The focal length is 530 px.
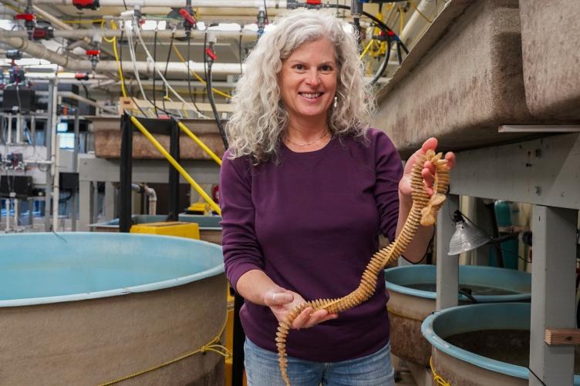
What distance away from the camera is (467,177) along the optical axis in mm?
1559

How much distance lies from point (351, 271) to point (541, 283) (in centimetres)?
44

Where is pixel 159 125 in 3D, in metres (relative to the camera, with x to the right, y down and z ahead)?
(-0.72, -0.37, 2.89)

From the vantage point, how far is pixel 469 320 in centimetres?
185

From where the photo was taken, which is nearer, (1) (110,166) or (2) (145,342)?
(2) (145,342)

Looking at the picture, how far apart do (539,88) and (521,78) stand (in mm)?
118

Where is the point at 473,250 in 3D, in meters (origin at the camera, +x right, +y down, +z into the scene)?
(1.19, 0.37, 3.40)

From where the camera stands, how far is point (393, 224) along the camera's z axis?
0.90 meters

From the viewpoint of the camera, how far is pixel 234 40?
4305 millimetres

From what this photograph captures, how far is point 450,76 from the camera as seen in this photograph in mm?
1022

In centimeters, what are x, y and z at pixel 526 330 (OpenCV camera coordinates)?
(85, 50, 189)

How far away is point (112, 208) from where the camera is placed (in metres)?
4.57

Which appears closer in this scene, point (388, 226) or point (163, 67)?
point (388, 226)

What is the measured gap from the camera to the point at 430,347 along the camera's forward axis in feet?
6.81

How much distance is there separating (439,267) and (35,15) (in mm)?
3624

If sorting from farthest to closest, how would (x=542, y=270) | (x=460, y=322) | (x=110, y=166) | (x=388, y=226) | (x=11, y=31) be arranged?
(x=11, y=31) > (x=110, y=166) > (x=460, y=322) > (x=542, y=270) > (x=388, y=226)

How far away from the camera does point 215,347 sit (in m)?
1.61

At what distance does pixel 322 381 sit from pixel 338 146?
0.44 m

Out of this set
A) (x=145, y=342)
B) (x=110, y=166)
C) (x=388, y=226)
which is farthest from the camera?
(x=110, y=166)

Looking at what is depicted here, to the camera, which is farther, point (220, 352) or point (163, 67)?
point (163, 67)

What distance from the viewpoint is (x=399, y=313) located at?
7.07 feet

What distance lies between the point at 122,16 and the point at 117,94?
225 inches

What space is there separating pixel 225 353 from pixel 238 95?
927mm
